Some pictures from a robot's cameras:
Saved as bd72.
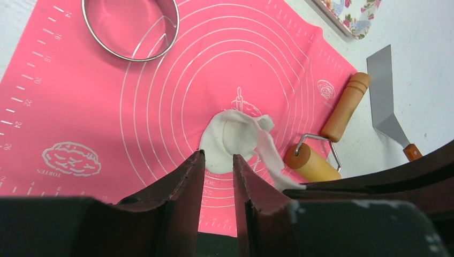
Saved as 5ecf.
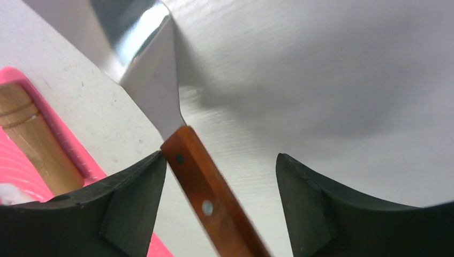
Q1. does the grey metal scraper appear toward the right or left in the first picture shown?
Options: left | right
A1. right

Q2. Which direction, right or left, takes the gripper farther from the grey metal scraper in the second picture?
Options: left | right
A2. right

